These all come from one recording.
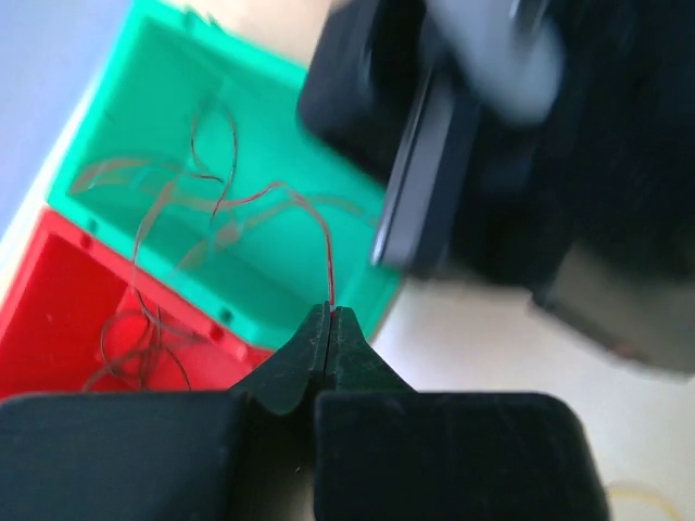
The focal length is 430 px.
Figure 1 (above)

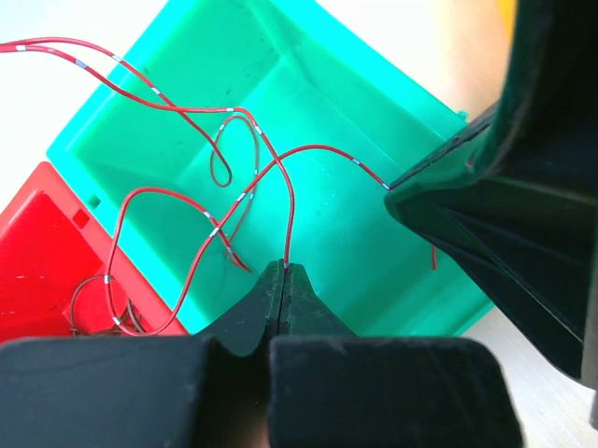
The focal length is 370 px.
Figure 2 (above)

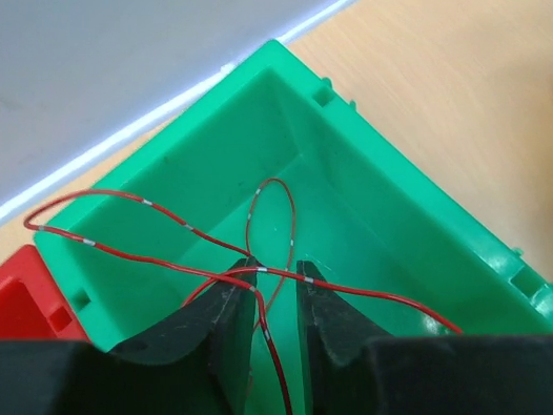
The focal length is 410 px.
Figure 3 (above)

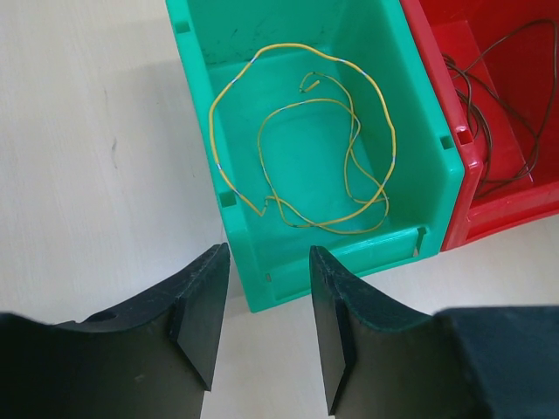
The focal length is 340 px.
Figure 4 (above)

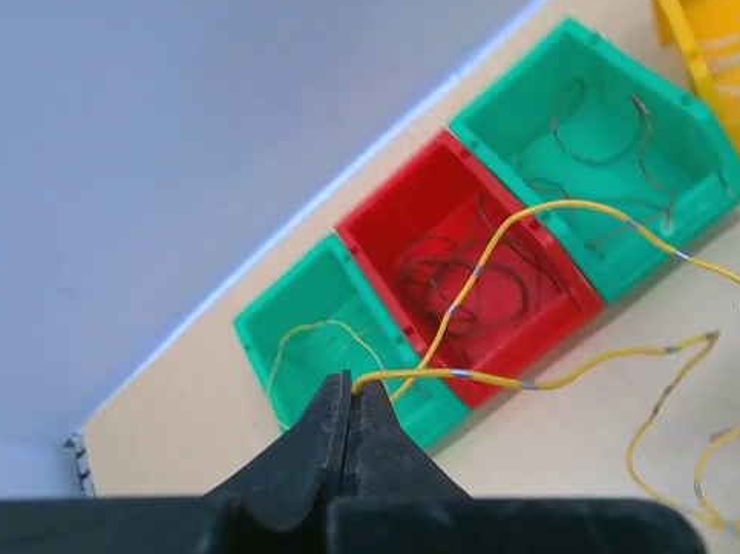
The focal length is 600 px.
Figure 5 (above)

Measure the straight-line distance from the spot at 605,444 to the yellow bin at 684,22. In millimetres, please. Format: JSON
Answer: {"result_mm": 289}
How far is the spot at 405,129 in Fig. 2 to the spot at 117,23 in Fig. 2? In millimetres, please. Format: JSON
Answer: {"result_mm": 215}
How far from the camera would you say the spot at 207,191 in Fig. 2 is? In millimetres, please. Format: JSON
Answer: {"result_mm": 215}
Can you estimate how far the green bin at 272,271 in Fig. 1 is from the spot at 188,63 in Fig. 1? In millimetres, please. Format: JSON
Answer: {"result_mm": 128}
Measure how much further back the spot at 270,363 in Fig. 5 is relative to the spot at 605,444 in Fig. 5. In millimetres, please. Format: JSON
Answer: {"result_mm": 98}
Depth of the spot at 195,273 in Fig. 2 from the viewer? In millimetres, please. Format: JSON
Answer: {"result_mm": 146}
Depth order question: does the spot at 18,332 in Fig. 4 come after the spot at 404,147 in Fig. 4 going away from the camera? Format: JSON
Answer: {"result": false}
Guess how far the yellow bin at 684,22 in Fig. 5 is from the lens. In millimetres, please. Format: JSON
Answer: {"result_mm": 406}
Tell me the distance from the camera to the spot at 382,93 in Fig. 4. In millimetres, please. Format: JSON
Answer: {"result_mm": 208}
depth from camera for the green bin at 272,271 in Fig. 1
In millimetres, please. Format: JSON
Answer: {"result_mm": 267}
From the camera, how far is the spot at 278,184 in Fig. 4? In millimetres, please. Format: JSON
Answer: {"result_mm": 237}
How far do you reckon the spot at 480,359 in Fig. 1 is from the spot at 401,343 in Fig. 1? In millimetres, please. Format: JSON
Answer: {"result_mm": 46}
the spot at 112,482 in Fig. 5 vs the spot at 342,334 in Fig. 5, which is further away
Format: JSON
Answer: {"result": "spot at 112,482 in Fig. 5"}
